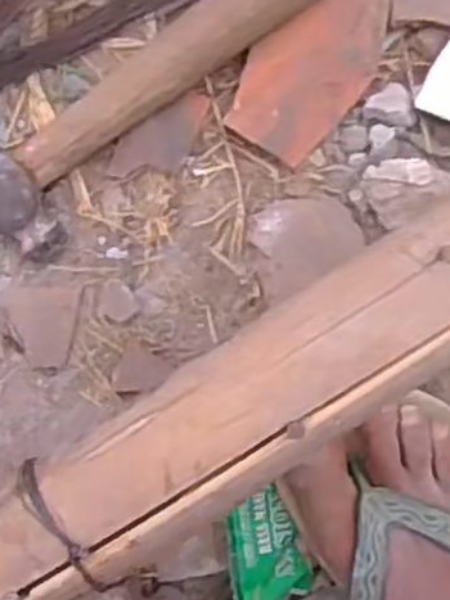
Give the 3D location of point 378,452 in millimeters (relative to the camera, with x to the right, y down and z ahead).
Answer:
(79, 79, 464)

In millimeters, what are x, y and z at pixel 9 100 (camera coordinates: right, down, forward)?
(-117, -108, 486)

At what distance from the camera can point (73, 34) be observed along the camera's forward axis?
1.584 ft

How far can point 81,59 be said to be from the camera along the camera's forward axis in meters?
0.487

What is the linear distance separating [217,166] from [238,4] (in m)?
0.087

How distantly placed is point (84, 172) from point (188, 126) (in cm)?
6.2

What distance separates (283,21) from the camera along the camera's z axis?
0.463 metres

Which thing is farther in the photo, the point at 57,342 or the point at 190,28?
the point at 57,342

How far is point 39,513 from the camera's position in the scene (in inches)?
13.69

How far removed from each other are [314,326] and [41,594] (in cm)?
15.3

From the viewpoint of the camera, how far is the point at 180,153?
1.618 ft

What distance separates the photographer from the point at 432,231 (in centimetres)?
34.7

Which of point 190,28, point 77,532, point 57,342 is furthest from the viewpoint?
point 57,342

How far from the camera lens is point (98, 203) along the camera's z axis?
0.496 meters

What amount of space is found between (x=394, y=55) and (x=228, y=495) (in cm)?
27.9

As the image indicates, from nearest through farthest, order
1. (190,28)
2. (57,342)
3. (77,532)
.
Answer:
(77,532), (190,28), (57,342)

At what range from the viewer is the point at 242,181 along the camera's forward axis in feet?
1.643

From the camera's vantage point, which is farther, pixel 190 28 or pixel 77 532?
pixel 190 28

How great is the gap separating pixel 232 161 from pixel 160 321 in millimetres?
97

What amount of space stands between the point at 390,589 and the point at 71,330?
0.219 m

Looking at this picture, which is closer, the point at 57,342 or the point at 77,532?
the point at 77,532

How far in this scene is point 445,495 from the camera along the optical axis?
46.7 cm

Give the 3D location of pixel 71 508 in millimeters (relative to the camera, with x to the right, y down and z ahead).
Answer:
(-61, 83, 349)
